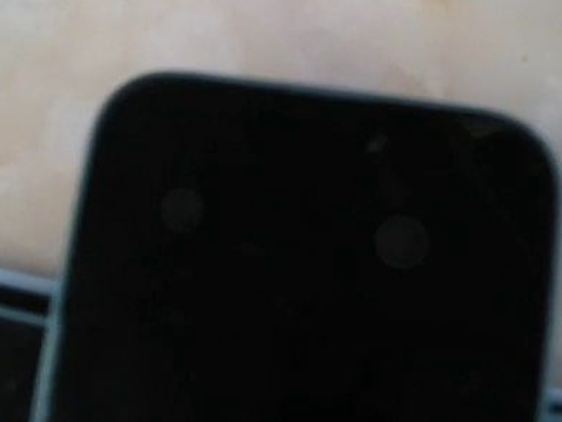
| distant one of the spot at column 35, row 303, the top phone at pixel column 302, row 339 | The spot at column 35, row 303. |
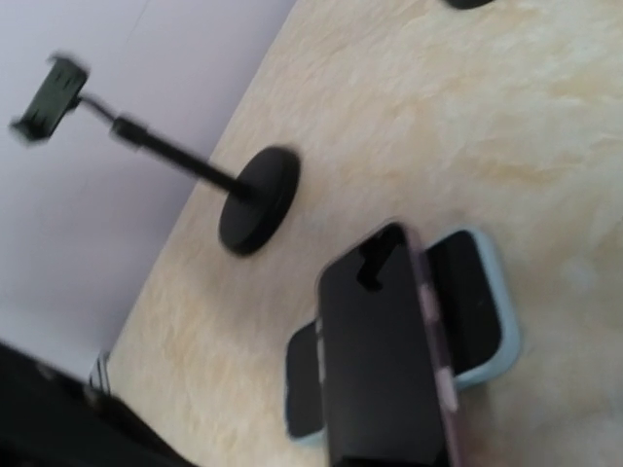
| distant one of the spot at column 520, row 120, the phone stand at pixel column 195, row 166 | The phone stand at pixel column 195, row 166. |
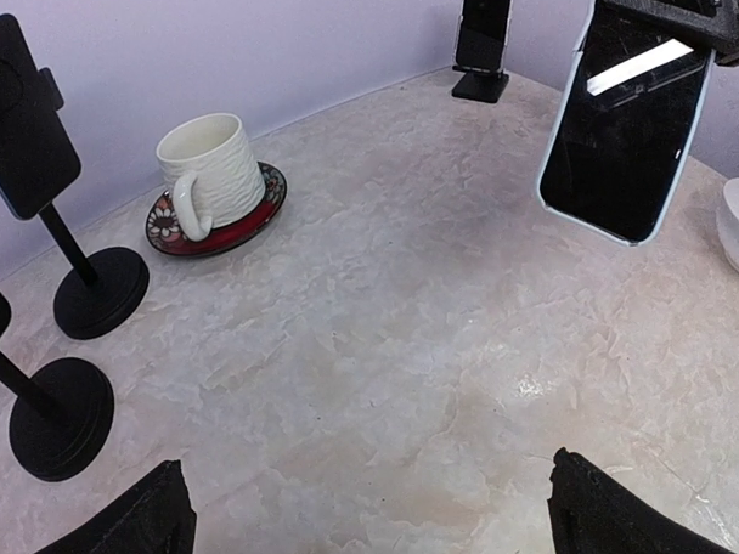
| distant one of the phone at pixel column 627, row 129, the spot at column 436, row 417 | The spot at column 436, row 417. |
